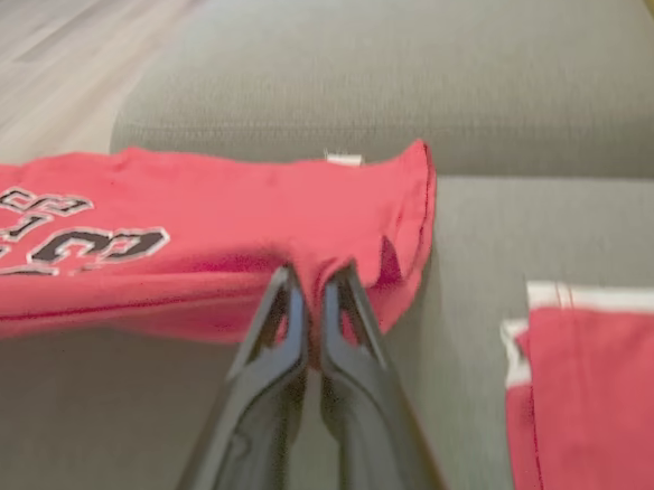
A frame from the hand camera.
Operator: Which is closer to the camera if you compare the point at (559, 378) and the jersey at (95, 235)?
Robot: point at (559, 378)
Operator: Which lies at a shorter distance from the camera: the point at (599, 346) or the point at (363, 147)?
Robot: point at (599, 346)
Operator: Tell me how far into the scene the point at (28, 8) sits, measured from the camera. Answer in centimeters. A rough figure will do. Just the number.
Robot: 208
Operator: Is the point at (640, 132) more distant from the camera than 100 centimetres? Write 1 for yes and 0 for no.
Robot: 0
Operator: depth check: the point at (619, 292) vs the point at (409, 44), which is farther
Robot: point at (409, 44)
Operator: Give the 3D distance separating the point at (640, 132) and the jersey at (95, 235). Answer in centimeters. A rough figure will do. Just the number.
Robot: 40
